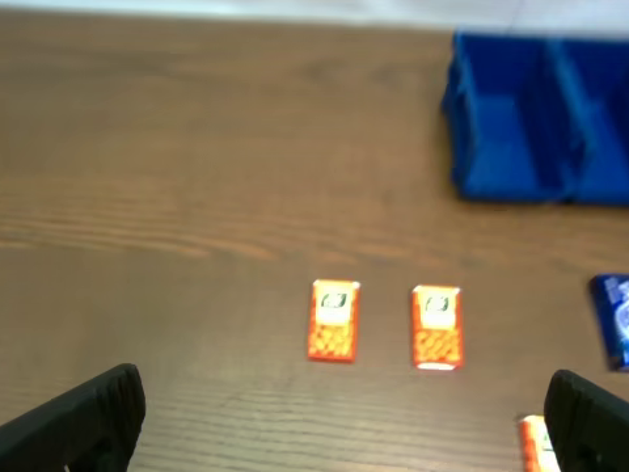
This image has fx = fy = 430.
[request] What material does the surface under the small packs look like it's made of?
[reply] Wood
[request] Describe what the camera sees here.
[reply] A gripper's two dark fingers reach in from the lower corners over a brown wood-grain surface. Small orange and white packs lie on it, along with a dark blue item at the right edge. A blue divided container sits in the upper right.
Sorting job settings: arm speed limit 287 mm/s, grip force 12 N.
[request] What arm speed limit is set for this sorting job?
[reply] 287 mm/s
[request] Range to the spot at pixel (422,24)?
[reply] 53.9 cm.
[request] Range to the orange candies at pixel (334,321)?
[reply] 33.8 cm.
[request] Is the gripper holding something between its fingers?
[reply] No, it's empty.
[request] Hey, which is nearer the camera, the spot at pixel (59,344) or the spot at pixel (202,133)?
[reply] The spot at pixel (59,344).
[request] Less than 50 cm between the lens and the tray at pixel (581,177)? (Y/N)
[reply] Y.
